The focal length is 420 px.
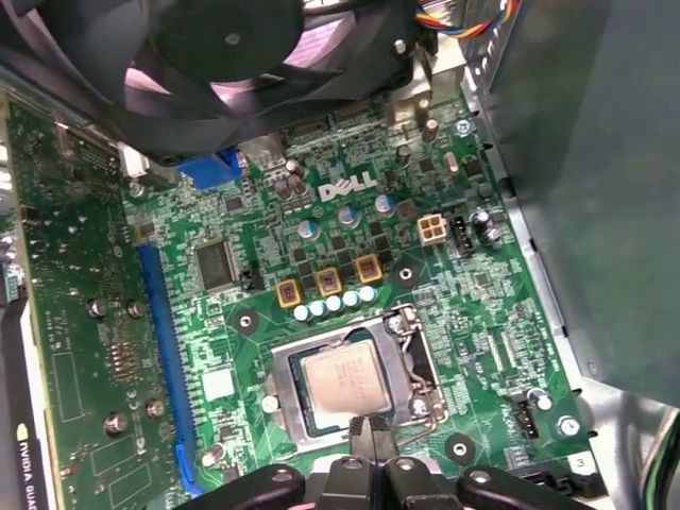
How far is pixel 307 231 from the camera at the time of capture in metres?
0.189

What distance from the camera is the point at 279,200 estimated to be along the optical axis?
0.653 ft

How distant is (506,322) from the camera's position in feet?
0.582

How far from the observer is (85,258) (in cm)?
15.6

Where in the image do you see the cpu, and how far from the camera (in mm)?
(342, 378), 178 mm

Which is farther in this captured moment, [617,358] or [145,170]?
[145,170]

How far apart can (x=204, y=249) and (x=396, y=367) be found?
0.343 feet

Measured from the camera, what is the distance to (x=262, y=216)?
0.199 metres

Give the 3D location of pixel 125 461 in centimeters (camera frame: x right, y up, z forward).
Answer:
(-7.5, -7.1, 14.5)

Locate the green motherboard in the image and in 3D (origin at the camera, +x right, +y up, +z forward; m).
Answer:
(436, 288), at (0.042, -0.012, 0.183)

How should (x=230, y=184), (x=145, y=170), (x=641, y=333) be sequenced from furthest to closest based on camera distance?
(x=230, y=184) > (x=145, y=170) > (x=641, y=333)

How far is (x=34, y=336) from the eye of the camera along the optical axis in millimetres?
128

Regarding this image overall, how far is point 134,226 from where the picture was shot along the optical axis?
0.651 feet

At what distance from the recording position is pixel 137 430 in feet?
0.510

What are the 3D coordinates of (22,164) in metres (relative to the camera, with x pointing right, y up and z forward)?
(-0.108, 0.033, 0.141)

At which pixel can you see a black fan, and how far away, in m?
(235, 54), 0.108 m

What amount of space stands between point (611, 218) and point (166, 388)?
179mm

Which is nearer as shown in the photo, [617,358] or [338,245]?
[617,358]

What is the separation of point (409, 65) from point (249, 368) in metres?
0.140

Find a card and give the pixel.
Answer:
(64, 320)

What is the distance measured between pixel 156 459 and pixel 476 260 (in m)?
0.153
